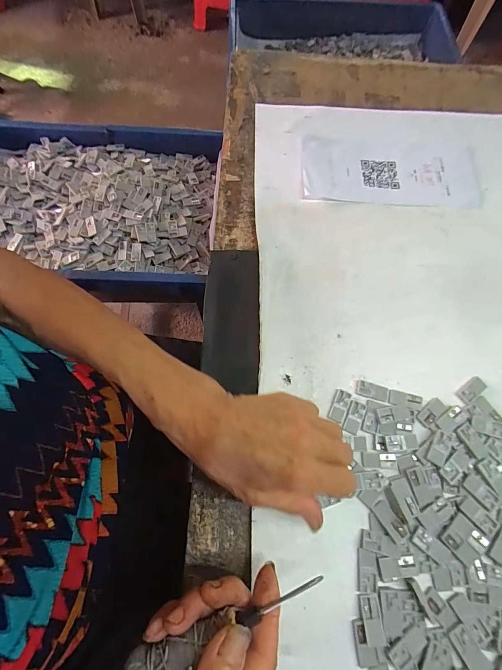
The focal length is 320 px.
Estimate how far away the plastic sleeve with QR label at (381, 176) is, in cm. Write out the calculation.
Edges: (302, 169), (478, 176)
Real size ≈ 20.5 cm
Apparent size = √((478 - 302)² + (176 - 169)²) = 176 px
Depth = focal length · real size / apparent size = 320 · 20.5 / 176 = 37.3 cm
